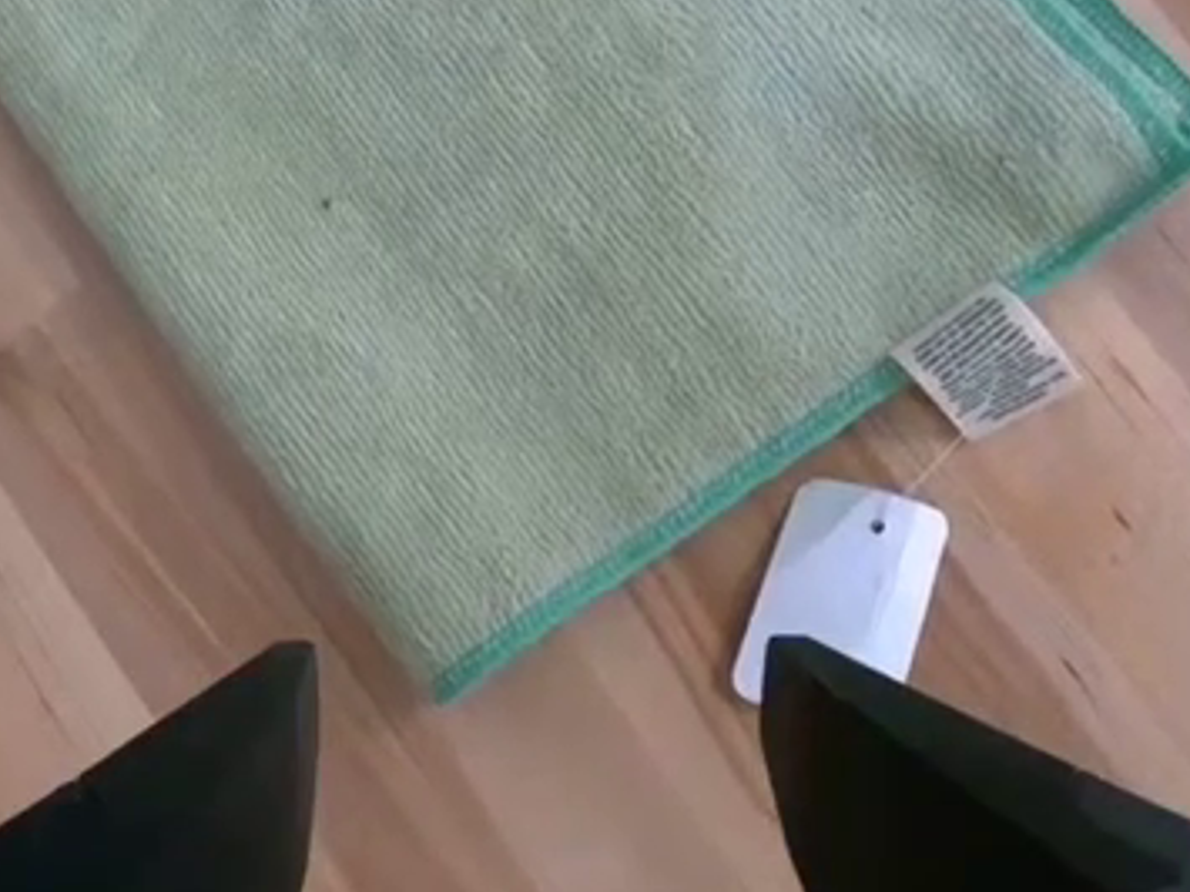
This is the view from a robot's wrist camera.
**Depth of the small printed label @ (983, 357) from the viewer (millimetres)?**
About 231 mm

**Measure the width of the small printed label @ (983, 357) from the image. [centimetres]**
About 2.9 cm

